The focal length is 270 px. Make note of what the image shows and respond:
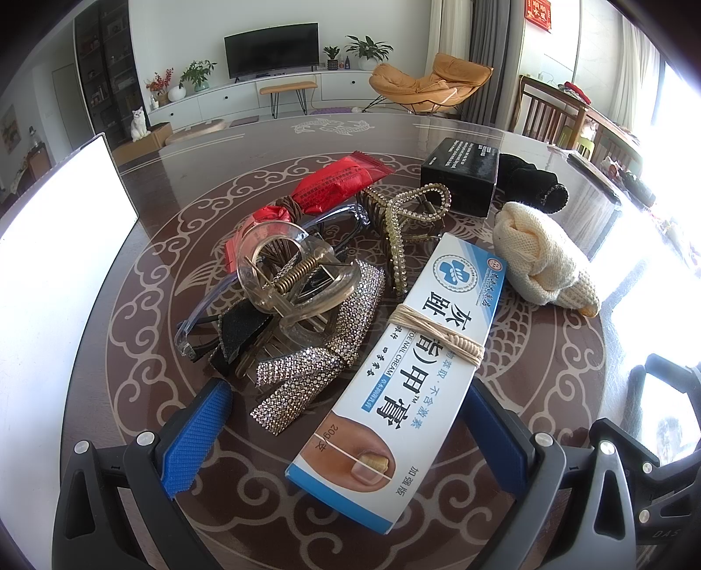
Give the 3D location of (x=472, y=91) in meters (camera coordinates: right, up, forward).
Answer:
(0.951, 1.568, 1.347)

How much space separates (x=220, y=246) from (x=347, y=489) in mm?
163

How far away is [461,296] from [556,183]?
0.547 ft

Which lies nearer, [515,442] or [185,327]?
[515,442]

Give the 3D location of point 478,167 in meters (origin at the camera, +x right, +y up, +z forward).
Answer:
(0.104, 0.106, 0.170)

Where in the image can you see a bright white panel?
[57, 263]

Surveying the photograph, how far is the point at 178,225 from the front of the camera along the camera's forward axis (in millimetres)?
188

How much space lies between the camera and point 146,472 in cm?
4.8

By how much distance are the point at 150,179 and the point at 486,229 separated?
0.389 meters

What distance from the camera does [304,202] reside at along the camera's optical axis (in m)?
0.152

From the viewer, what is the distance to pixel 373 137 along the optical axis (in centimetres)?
28.9

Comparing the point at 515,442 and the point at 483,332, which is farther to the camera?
the point at 483,332

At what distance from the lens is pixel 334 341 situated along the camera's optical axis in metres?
0.100

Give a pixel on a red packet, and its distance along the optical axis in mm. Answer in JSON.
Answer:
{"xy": [338, 182], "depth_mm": 151}

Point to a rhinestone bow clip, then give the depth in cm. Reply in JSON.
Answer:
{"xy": [324, 350], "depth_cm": 9.7}

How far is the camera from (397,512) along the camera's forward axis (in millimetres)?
65

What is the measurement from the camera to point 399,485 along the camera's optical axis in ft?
0.231

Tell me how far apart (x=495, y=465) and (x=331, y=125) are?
0.404m

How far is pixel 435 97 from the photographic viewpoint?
122.9 centimetres

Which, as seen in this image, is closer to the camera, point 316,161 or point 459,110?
point 316,161

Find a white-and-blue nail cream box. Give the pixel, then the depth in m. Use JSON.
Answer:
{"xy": [408, 350], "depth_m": 0.099}
